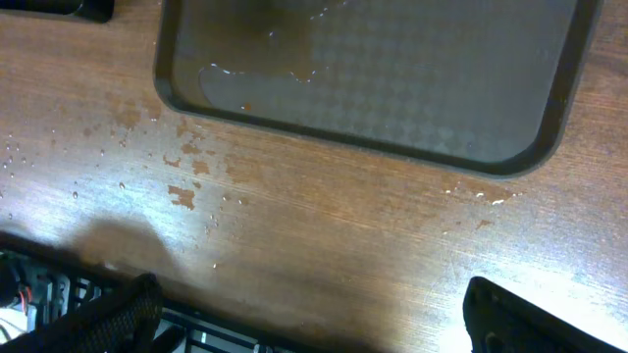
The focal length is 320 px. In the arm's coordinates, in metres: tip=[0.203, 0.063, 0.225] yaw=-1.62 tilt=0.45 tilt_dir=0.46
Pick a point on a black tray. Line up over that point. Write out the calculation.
Black tray: pixel (439, 83)
Where the gripper would land: (366, 202)
Gap right in the picture ≈ 0.068 m
Gap up in the picture ≈ 0.116 m
Picture right, in the arm's axes = (cos(yaw), sin(yaw)) = (cos(-1.62), sin(-1.62)) = (-0.049, -0.999)
Picture up, in the arm's axes = (-sin(yaw), cos(yaw)) = (0.999, -0.049)
Move = gap right * picture right + gap up * picture up = 0.068 * (-0.049, -0.999) + 0.116 * (0.999, -0.049) = (0.113, -0.074) m
Target = tip + move = (0.203, 0.063) + (0.113, -0.074) = (0.316, -0.011) m
Distance to move = sqrt(0.113^2 + (-0.074)^2) = 0.135 m
Already lined up (within 0.02 m)? 0.135 >= 0.02, so no
